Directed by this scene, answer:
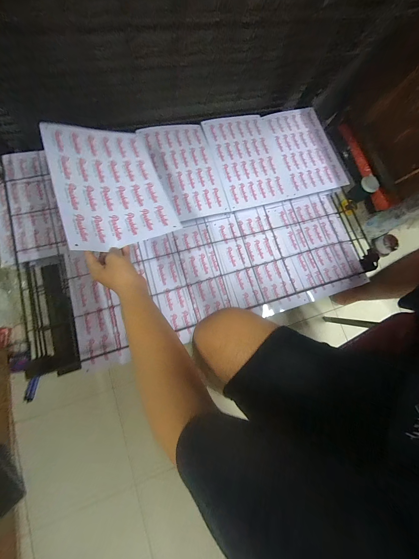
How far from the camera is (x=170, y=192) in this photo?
25.51 inches

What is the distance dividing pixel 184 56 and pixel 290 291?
0.668 metres

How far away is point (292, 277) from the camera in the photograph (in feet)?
2.227

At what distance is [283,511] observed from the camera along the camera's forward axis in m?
0.191

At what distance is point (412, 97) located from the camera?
779 mm

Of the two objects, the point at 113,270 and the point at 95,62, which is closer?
the point at 113,270

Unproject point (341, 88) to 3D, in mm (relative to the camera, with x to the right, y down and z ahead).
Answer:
(604, -869, 997)

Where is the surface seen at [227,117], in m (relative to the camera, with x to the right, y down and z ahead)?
(0.061, -0.536, 0.725)

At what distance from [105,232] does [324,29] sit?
70.1cm

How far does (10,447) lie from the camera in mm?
652

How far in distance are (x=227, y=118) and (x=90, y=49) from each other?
15.96 inches

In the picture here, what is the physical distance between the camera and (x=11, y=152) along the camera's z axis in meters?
0.618

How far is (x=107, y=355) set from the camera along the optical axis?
54.5cm

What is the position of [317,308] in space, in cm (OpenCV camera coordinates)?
(45.0, 12.2, 91.2)

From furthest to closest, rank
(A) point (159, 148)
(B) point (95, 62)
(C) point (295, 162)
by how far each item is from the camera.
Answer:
(C) point (295, 162)
(A) point (159, 148)
(B) point (95, 62)

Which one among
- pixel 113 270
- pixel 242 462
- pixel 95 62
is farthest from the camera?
pixel 95 62

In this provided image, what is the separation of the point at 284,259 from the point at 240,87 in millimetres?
528

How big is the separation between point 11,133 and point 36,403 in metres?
0.784

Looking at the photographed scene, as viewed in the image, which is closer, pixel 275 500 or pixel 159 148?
pixel 275 500

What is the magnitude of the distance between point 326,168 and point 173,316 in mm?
708

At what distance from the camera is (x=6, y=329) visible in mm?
710

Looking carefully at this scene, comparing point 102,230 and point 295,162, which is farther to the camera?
point 295,162

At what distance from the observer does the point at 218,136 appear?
2.333ft
